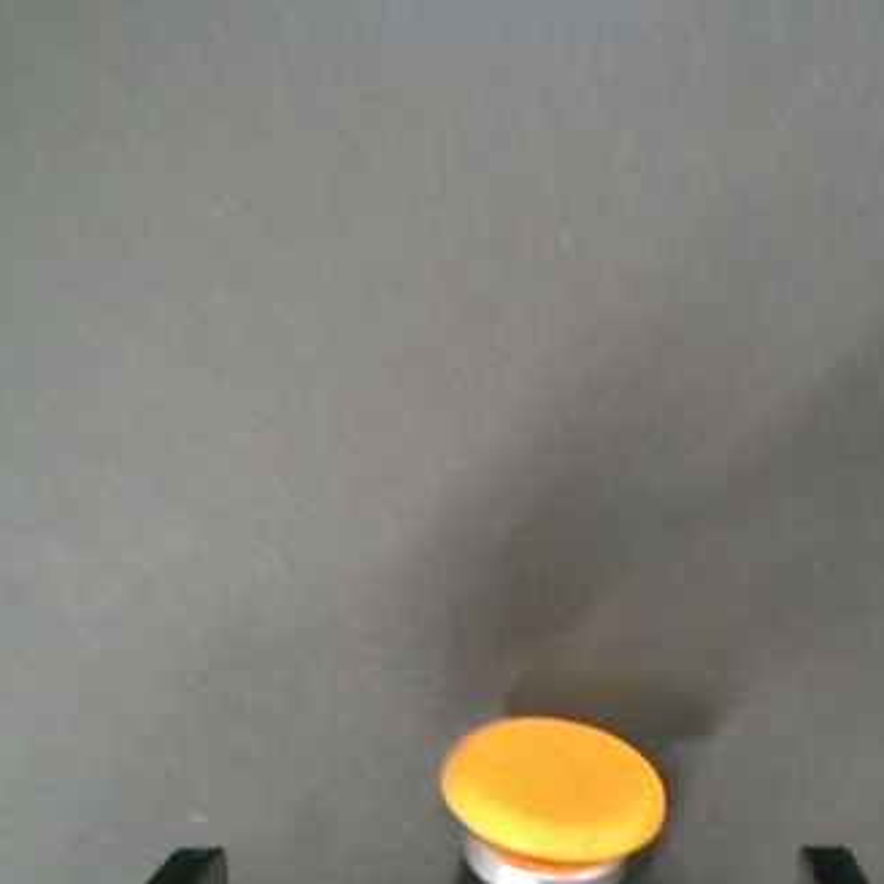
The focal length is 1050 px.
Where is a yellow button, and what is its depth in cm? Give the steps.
Position in the image: (558, 790)
Edges: (447, 764), (664, 819)
Size in pixels = √((664 - 447)² + (819 - 764)²) = 224 px
Physical size ≈ 3.8 cm
Distance = focal length × physical size / size in pixels = 1050 × 3.8 / 224 = 17.8 cm
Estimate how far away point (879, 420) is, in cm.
18.3
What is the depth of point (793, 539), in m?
0.188
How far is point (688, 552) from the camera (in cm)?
18.8
